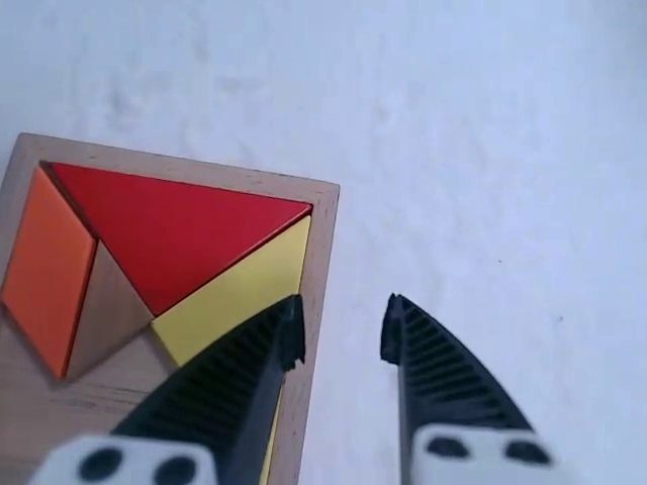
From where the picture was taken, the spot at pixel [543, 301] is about 18.2 cm away.
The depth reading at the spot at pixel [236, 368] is 9.5 cm.
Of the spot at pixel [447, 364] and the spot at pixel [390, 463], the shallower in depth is the spot at pixel [447, 364].
